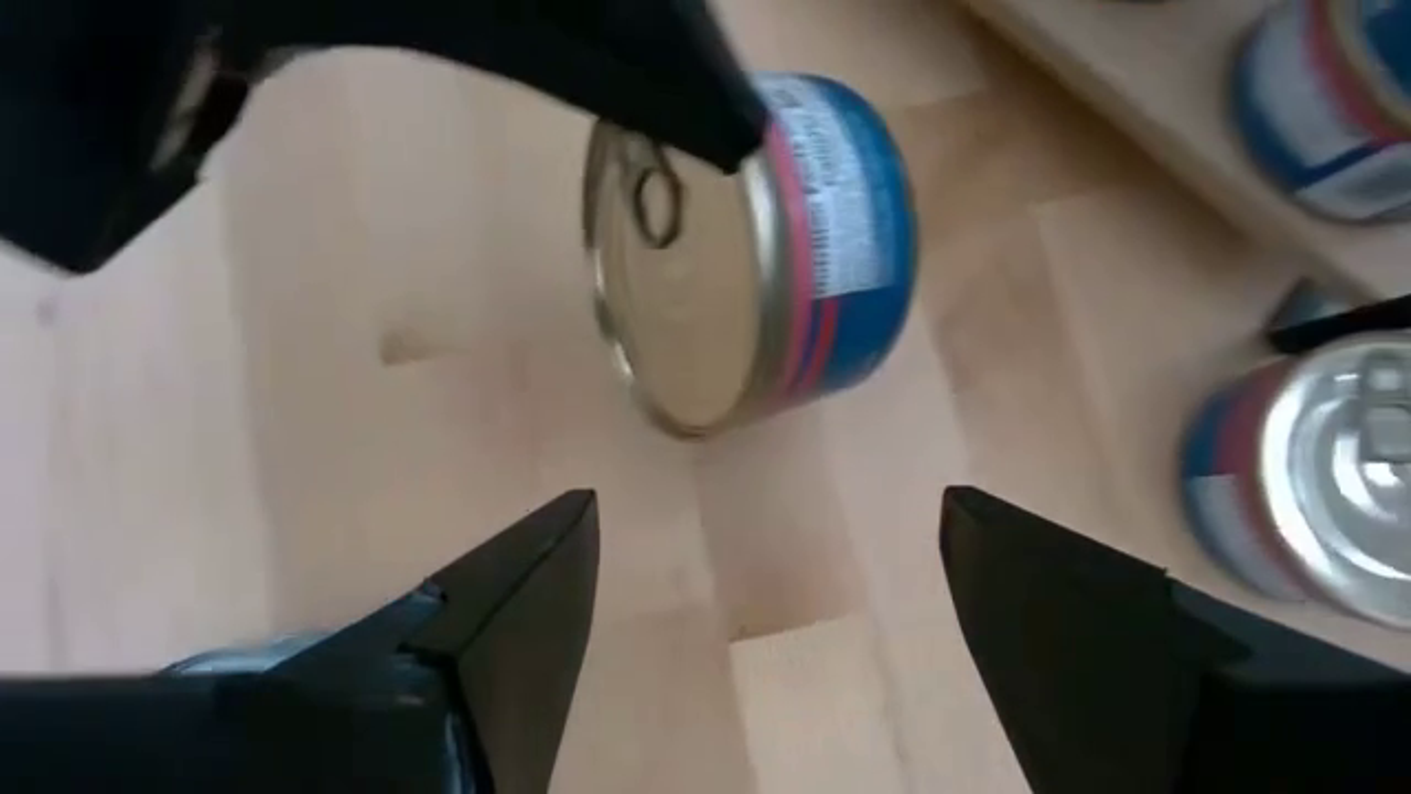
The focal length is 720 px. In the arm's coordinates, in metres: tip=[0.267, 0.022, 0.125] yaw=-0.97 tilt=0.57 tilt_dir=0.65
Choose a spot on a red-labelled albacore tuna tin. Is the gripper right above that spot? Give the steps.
Red-labelled albacore tuna tin: at (757, 261)
Going straight down, the gripper lands at: (747, 534)
Gap right in the picture: about -0.001 m
Gap up in the picture: about 0.048 m
Picture right, in the arm's axes = (cos(yaw), sin(yaw)) = (cos(-0.97), sin(-0.97)) = (0.565, -0.825)
Picture up, in the arm's axes = (-sin(yaw), cos(yaw)) = (0.825, 0.565)
Move = gap right * picture right + gap up * picture up = -0.001 * (0.565, -0.825) + 0.048 * (0.825, 0.565) = (0.039, 0.028) m
Target = tip + move = (0.267, 0.022) + (0.039, 0.028) = (0.306, 0.050) m
Distance to move = sqrt(0.039^2 + 0.028^2) = 0.048 m
Lined up (within 0.02 m)? 0.048 >= 0.02, so no
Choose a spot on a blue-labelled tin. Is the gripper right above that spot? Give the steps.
Blue-labelled tin: at (1319, 131)
Going straight down, the gripper lands at: (747, 534)
Gap right in the picture: about 0.152 m
Gap up in the picture: about 0.104 m
Picture right, in the arm's axes = (cos(yaw), sin(yaw)) = (cos(-0.97), sin(-0.97)) = (0.565, -0.825)
Picture up, in the arm's axes = (-sin(yaw), cos(yaw)) = (0.825, 0.565)
Move = gap right * picture right + gap up * picture up = 0.152 * (0.565, -0.825) + 0.104 * (0.825, 0.565) = (0.172, -0.067) m
Target = tip + move = (0.267, 0.022) + (0.172, -0.067) = (0.439, -0.045) m
Distance to move = sqrt(0.172^2 + (-0.067)^2) = 0.185 m
Lined up (within 0.02 m)? 0.185 >= 0.02, so no
